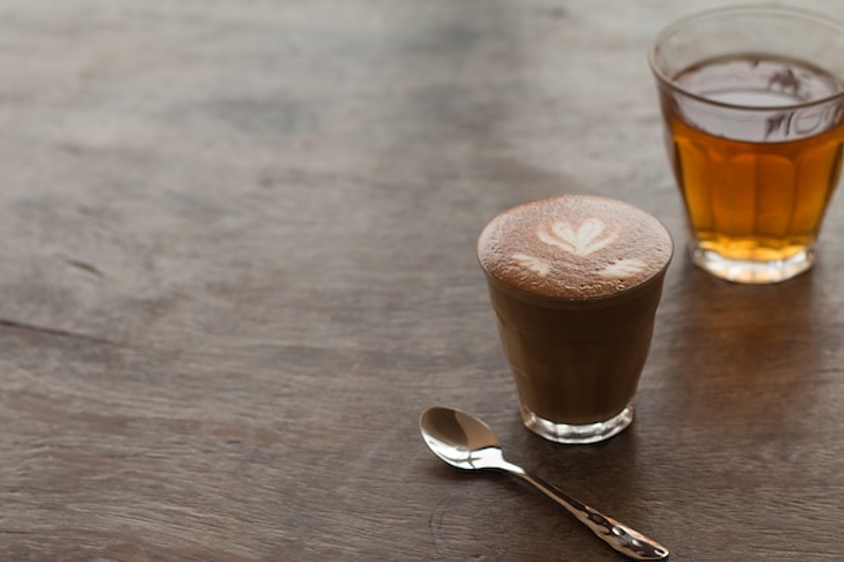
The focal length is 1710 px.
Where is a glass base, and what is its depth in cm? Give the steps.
Location: (752, 267)
Edge pixels: (692, 260), (813, 264)
Size in pixels = sqrt((813 - 692)**2 + (264 - 260)**2) = 121 px
Actual size ~ 5.8 cm
Distance from the camera = focal length * actual size / size in pixels = 1710 * 5.8 / 121 = 82.0 cm
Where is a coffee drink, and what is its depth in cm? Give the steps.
Location: (575, 309)
Edge pixels: (572, 196), (577, 441)
Size in pixels = sqrt((577 - 572)**2 + (441 - 196)**2) = 245 px
Actual size ~ 10.0 cm
Distance from the camera = focal length * actual size / size in pixels = 1710 * 10.0 / 245 = 69.8 cm
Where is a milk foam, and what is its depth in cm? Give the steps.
Location: (575, 247)
Edge pixels: (477, 248), (672, 247)
Size in pixels = sqrt((672 - 477)**2 + (248 - 247)**2) = 195 px
Actual size ~ 7.9 cm
Distance from the camera = focal length * actual size / size in pixels = 1710 * 7.9 / 195 = 69.3 cm
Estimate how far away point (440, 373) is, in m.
0.767
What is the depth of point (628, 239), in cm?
70.0
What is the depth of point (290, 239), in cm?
87.8
